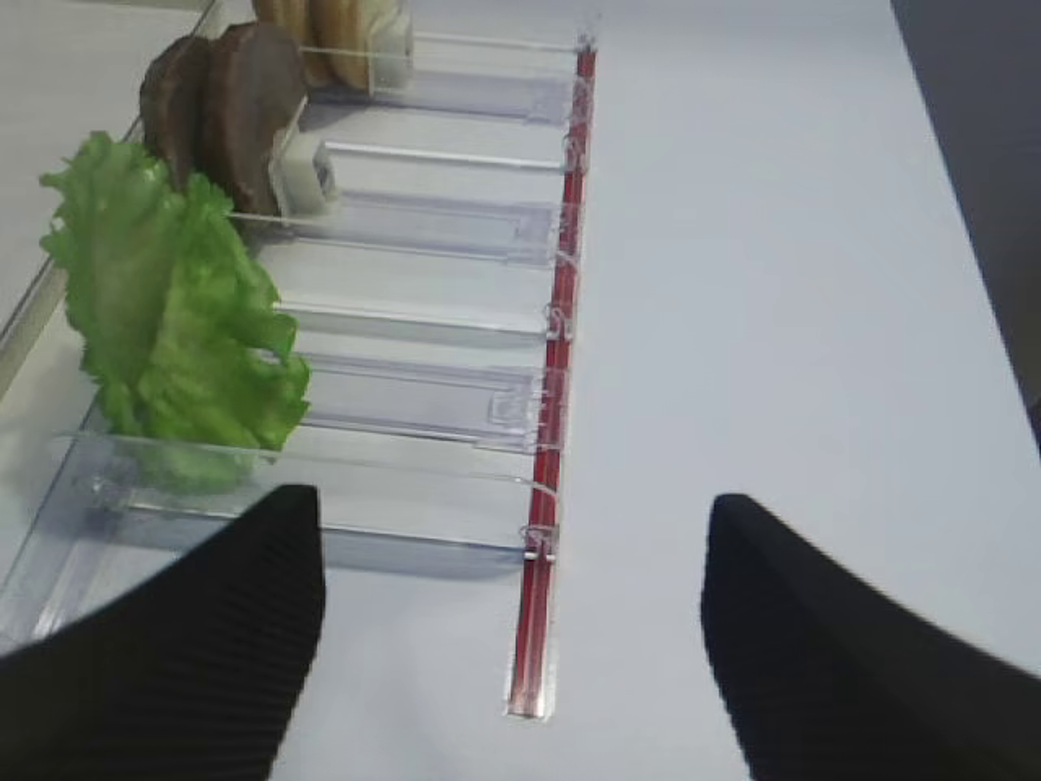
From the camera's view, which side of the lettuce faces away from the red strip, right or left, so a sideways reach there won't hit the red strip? left
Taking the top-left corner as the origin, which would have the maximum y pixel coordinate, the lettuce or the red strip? the red strip
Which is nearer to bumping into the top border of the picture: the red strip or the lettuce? the lettuce
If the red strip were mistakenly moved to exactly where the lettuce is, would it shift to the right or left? left
